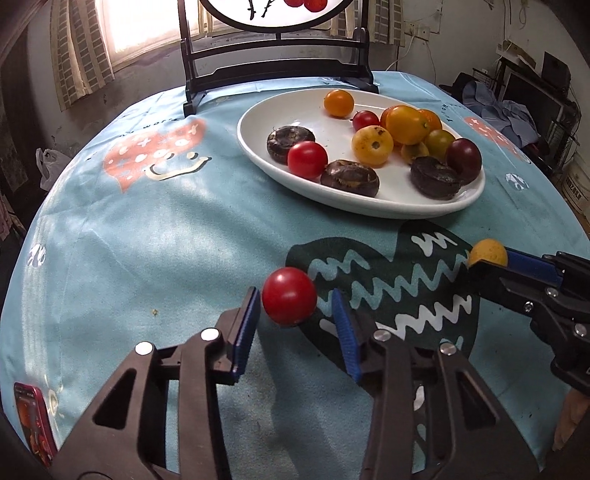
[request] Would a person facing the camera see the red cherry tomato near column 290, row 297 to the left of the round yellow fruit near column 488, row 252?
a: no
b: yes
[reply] a: no
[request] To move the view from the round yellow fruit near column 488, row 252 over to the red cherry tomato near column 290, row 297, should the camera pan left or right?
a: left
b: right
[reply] a: left
